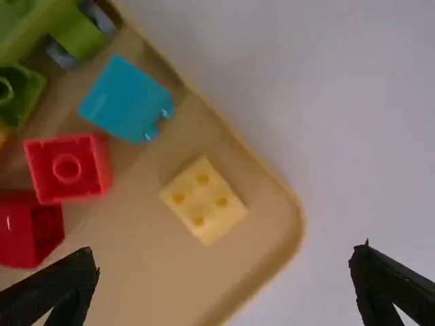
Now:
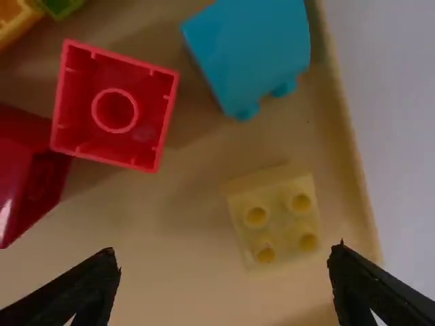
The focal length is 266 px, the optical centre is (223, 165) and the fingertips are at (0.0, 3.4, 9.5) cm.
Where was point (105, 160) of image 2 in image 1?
[72, 198]
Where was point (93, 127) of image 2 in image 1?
[59, 182]
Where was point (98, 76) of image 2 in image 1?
[49, 154]
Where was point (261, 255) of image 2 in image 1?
[196, 223]
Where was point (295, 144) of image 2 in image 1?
[196, 142]
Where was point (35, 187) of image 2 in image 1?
[40, 229]
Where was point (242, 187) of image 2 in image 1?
[167, 184]
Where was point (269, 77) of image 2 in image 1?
[143, 113]
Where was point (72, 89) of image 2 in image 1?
[38, 167]
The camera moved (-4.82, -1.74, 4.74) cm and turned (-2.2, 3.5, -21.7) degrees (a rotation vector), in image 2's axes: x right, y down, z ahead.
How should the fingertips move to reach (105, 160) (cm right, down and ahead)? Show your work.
Same point in image 1: (72, 198)
Lens distortion: small
Without the rotation = (72, 198) rotated by (2.2, -3.5, 21.7) degrees = (50, 126)
Shift in x = 50 - 105 = -55 px
Pixels from centre = 50 - 223 = -173 px
Depth = (focal length × move right - pixels from centre × move ahead) / shift = (266 × (-4.82) - (-173) × 4.74) / (-55) = (-1282.12 - (-820.02)) / (-55) = -462.1 / (-55) = 8.4 cm
Right of the camera = (x - centre x) × depth / focal length = (105 - 223) × 8.4 / 266 = -3.7 cm
Down from the camera = (y - centre y) × depth / focal length = (160 - 165) × 8.4 / 266 = -0.2 cm
From the fingertips = (right, down, depth) - fingertips = (-3.7, -0.2, 8.4) - (0.0, 3.4, 9.5) = (-3.7, -3.6, -1.1) cm
Between the fingers? no
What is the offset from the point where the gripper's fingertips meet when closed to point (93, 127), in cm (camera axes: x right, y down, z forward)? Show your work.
Same point in image 1: (59, 182)
Lens distortion: small
Without the rotation = (59, 182) rotated by (2.2, -3.5, 21.7) degrees = (43, 105)
Shift in x = 43 - 93 = -50 px
Pixels from centre = 43 - 223 = -180 px
Depth = (focal length × move right - pixels from centre × move ahead) / shift = (266 × (-4.82) - (-180) × 4.74) / (-50) = (-1282.12 - (-853.2)) / (-50) = -428.92 / (-50) = 8.6 cm
Right of the camera = (x - centre x) × depth / focal length = (93 - 223) × 8.6 / 266 = -4.2 cm
Down from the camera = (y - centre y) × depth / focal length = (127 - 165) × 8.6 / 266 = -1.2 cm
From the fingertips = (right, down, depth) - fingertips = (-4.2, -1.2, 8.6) - (0.0, 3.4, 9.5) = (-4.2, -4.6, -0.9) cm
Between the fingers? no
